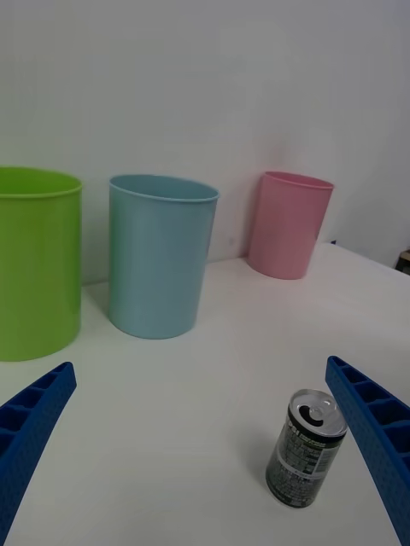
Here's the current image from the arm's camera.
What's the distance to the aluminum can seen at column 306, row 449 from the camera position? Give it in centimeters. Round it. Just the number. 28
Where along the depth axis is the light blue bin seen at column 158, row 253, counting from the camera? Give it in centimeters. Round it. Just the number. 46
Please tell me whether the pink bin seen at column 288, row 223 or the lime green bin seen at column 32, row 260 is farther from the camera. pink bin
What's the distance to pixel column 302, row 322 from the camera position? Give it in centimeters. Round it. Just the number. 63
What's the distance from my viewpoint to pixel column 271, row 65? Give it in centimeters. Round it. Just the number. 68
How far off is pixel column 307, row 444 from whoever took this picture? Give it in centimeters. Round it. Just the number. 28
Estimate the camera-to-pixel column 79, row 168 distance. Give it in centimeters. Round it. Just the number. 55
